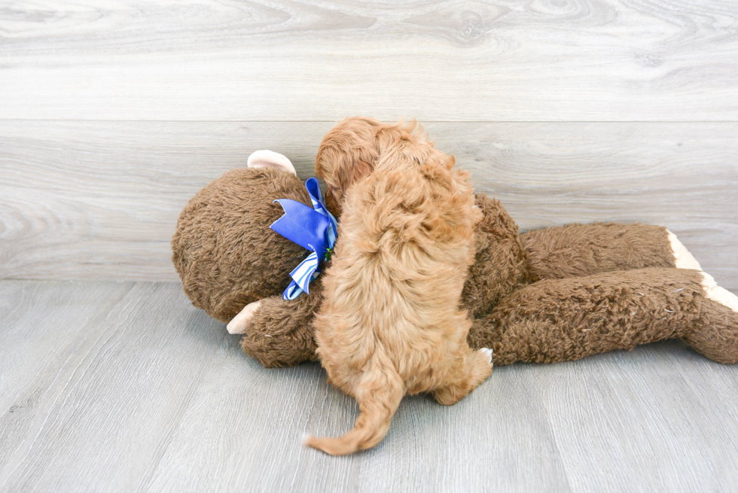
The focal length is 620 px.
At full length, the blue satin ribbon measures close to 12 centimeters.
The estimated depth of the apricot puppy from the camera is 52 centimeters.
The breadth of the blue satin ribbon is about 6 centimeters.
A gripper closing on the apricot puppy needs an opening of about 12 centimeters.
